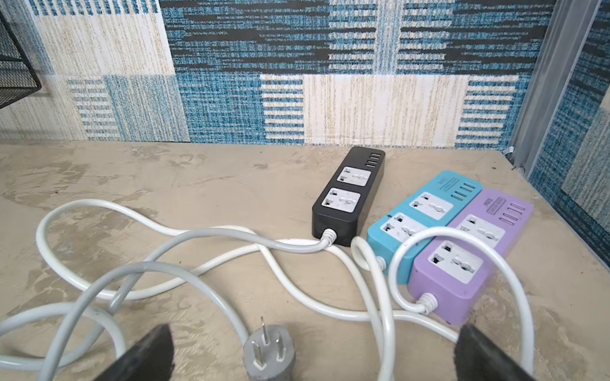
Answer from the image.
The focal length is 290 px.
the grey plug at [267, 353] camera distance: 20 centimetres
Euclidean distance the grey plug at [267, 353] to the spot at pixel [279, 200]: 20 centimetres
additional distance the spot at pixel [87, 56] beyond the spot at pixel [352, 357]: 27 centimetres
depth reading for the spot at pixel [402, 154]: 45 centimetres
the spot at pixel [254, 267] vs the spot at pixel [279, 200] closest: the spot at pixel [254, 267]
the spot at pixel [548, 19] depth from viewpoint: 36 centimetres
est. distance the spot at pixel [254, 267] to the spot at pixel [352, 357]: 12 centimetres
